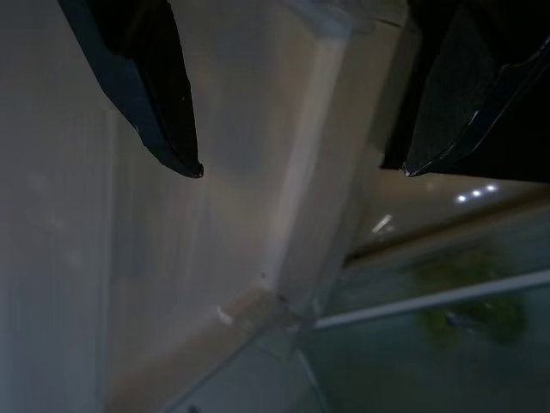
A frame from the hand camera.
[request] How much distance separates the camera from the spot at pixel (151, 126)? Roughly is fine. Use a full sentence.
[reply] In this image, the depth of the spot at pixel (151, 126) is roughly 0.08 m.
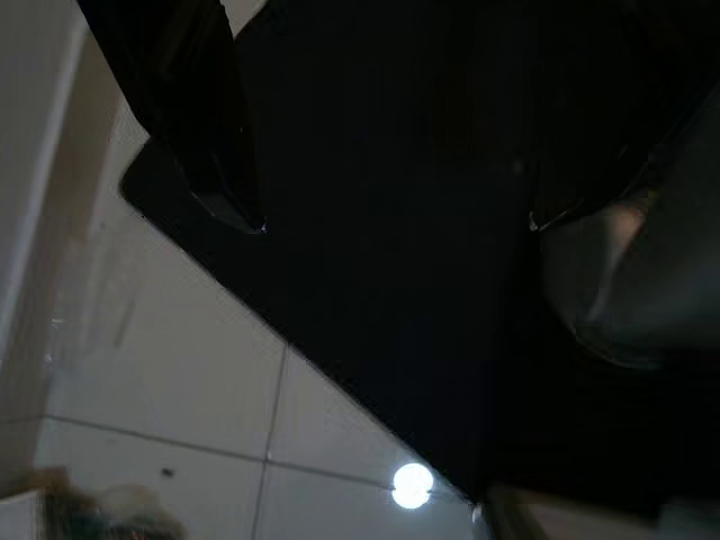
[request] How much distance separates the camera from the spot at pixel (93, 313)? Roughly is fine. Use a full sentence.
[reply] In this image, the depth of the spot at pixel (93, 313) is roughly 0.61 m.
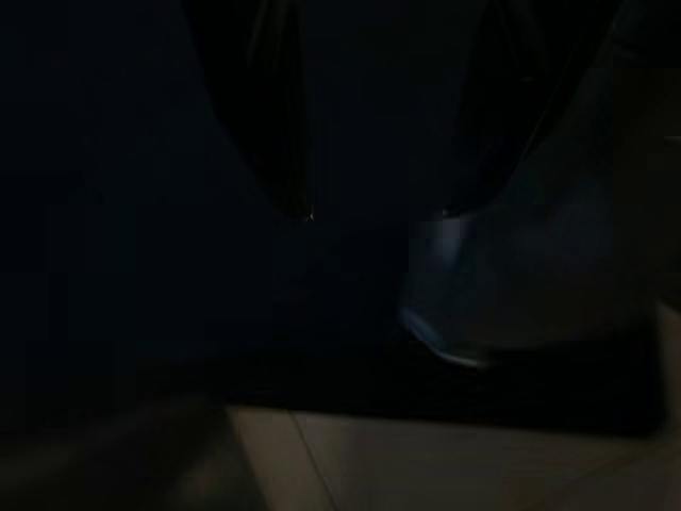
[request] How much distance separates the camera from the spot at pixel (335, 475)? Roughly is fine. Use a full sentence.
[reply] In this image, the depth of the spot at pixel (335, 475) is roughly 0.56 m.
